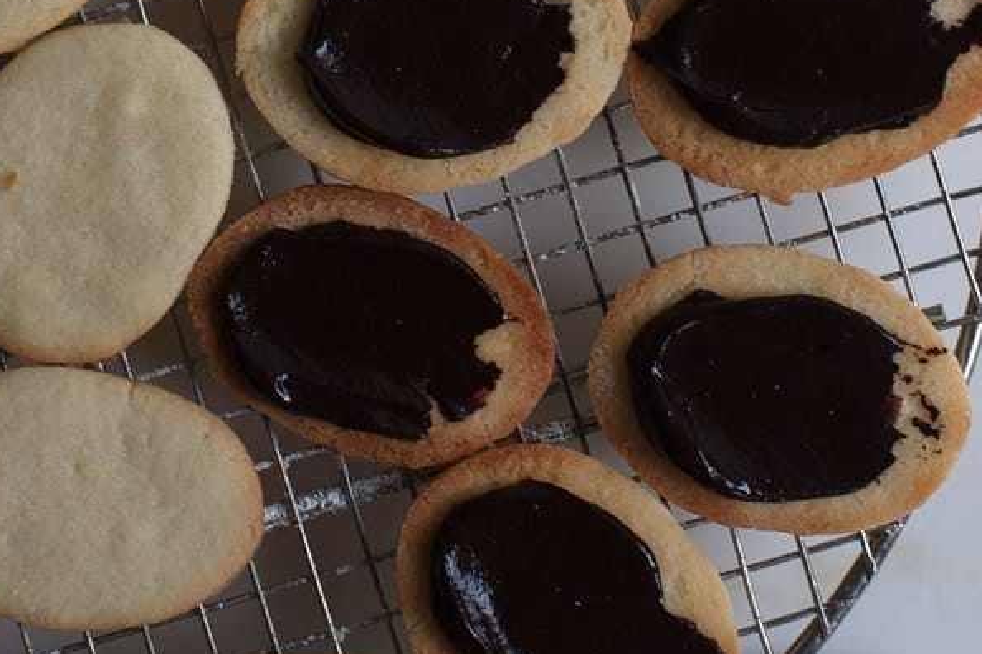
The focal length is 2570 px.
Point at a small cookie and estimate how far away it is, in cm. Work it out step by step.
Pixel: (429, 38)
Opposite edges: (240, 53), (622, 22)
Span in pixels = sqrt((622 - 240)^2 + (53 - 22)^2) = 383 px
Physical span ≈ 7.5 cm
Depth = focal length * physical span / span in pixels = 2570 * 7.5 / 383 = 50.3 cm
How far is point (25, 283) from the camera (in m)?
0.505
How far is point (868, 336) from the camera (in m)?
0.506
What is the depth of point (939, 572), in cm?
55.5
